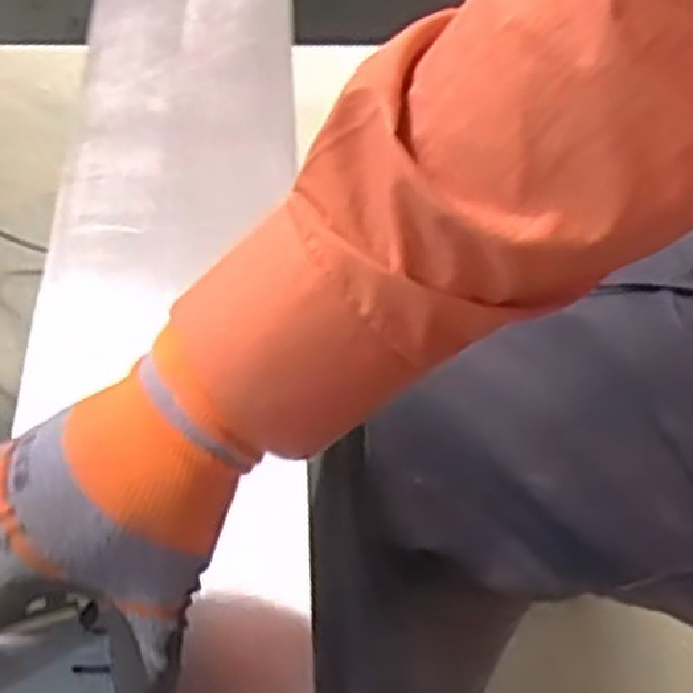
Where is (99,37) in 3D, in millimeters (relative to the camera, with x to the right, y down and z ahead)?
(-186, -232, 790)

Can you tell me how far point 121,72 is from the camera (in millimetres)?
764

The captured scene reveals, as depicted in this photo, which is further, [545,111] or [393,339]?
[393,339]

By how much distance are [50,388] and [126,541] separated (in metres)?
0.241

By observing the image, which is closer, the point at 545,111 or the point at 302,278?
the point at 545,111

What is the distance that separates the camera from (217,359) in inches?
14.18

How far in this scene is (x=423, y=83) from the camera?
1.110ft

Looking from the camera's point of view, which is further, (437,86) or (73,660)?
(73,660)

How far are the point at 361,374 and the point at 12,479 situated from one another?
0.136 metres

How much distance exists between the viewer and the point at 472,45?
0.326 m

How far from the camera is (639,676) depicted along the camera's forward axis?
104.1cm

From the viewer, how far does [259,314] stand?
0.355 metres

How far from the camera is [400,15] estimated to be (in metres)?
1.067

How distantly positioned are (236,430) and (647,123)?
0.532 ft

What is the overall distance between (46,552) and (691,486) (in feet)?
0.941

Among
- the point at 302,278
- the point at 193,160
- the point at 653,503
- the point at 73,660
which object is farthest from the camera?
the point at 193,160

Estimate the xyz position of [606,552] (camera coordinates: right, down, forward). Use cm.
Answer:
(12.3, 9.9, 51.1)

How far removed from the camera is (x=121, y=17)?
31.90 inches

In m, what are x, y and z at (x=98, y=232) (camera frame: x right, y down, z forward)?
(-0.152, -0.070, 0.637)

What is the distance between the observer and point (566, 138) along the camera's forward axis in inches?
12.41

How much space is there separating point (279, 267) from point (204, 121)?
398 millimetres

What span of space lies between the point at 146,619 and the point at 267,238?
14.8 cm

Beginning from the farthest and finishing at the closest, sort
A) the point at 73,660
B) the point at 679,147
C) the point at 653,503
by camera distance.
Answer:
the point at 653,503
the point at 73,660
the point at 679,147
